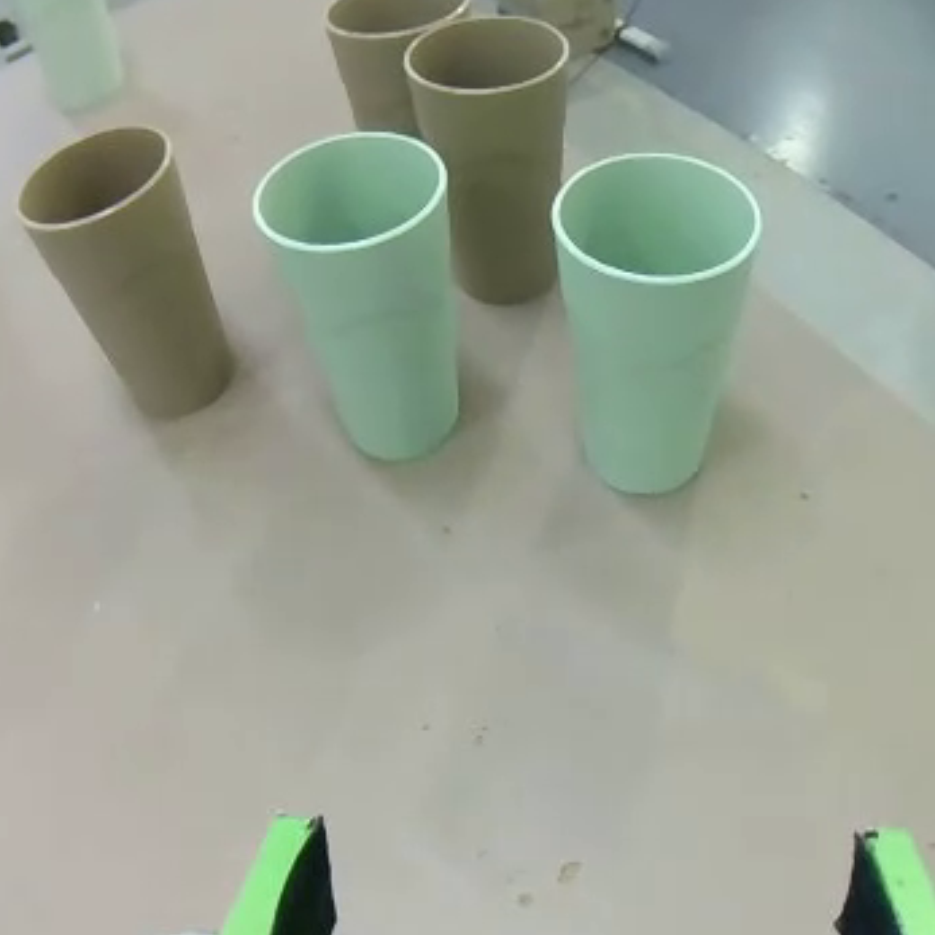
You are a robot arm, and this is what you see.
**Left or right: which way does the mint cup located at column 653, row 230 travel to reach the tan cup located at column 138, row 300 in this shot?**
left

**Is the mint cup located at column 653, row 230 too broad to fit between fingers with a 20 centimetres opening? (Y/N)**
N

